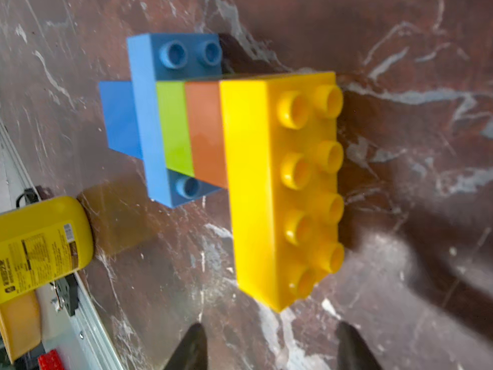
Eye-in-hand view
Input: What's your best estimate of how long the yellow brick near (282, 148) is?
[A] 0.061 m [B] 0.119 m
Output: [A] 0.061 m
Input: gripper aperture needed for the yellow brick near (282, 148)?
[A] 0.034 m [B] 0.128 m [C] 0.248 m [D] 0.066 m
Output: [A] 0.034 m
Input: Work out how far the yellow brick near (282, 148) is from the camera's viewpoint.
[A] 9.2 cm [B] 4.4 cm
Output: [A] 9.2 cm
